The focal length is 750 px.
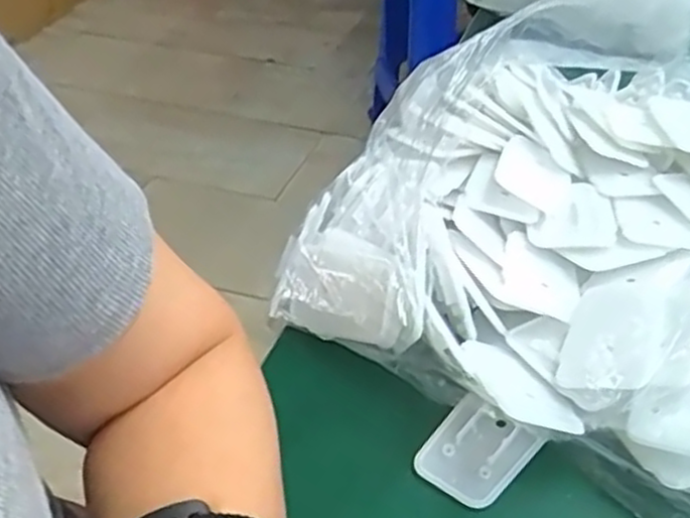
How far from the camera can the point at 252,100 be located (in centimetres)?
197.0

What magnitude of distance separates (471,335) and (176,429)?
6.01 inches

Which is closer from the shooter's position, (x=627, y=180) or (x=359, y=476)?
(x=359, y=476)

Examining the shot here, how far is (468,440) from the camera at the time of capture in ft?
1.11

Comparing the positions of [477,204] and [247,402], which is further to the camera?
[477,204]

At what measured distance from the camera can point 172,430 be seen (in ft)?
0.93

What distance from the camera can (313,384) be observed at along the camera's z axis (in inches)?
15.34

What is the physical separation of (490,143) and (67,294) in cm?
29.0

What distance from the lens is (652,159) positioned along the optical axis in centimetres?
44.2

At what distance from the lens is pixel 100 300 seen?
0.828ft

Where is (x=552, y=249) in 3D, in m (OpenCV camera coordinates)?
(0.114, -0.005, 0.400)

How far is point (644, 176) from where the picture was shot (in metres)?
0.43

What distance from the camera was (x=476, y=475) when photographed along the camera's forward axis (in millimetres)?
325

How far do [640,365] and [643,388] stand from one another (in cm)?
1.0

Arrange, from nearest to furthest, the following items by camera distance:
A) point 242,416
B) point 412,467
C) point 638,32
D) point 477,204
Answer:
point 242,416 → point 412,467 → point 477,204 → point 638,32

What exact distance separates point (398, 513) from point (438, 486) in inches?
0.85

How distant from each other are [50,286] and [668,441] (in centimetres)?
24.1

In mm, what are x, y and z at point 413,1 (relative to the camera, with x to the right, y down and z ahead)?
(133, -476, 1423)

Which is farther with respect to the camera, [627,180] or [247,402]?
[627,180]

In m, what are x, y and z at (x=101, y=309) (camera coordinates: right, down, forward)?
(-0.078, 0.017, 0.254)

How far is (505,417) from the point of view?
1.111ft

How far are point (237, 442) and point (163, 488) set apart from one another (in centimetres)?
3.3

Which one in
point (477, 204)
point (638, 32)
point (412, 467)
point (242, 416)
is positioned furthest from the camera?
point (638, 32)
